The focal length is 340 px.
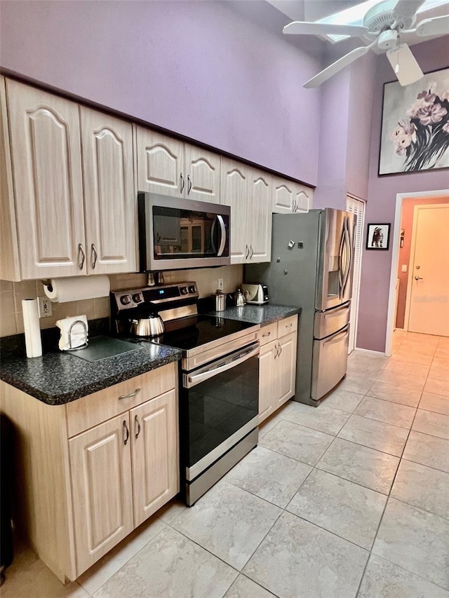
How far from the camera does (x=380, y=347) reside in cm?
458

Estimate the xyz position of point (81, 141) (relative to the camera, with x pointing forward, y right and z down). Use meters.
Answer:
(1.58, -0.67, -0.74)

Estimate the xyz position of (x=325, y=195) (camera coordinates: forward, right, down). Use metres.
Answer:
(3.72, 1.12, -1.14)

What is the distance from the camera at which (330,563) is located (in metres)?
1.58

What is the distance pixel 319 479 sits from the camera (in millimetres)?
2158

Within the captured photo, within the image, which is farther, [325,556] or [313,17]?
[313,17]

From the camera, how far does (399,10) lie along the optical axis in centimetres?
174

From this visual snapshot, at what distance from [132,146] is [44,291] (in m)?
0.91

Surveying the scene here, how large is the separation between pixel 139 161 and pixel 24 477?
1.68 metres

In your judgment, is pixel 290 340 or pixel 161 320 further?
pixel 290 340

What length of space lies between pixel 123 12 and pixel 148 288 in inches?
57.8

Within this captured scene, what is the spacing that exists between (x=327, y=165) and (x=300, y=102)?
2.40ft

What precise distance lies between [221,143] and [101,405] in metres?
1.85

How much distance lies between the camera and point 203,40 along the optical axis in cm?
210

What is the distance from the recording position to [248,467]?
7.43ft

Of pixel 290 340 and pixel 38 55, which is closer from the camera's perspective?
pixel 38 55

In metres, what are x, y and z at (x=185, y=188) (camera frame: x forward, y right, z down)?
(2.16, -0.25, -0.71)

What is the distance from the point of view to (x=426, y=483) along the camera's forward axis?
213cm

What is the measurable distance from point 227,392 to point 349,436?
4.00 feet

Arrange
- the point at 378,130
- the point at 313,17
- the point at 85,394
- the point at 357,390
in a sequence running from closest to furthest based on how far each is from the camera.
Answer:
the point at 85,394
the point at 313,17
the point at 357,390
the point at 378,130

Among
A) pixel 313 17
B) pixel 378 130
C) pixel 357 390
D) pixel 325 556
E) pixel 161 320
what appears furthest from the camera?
pixel 378 130

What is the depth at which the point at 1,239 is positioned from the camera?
144 centimetres

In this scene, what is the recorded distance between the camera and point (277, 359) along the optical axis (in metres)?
2.79
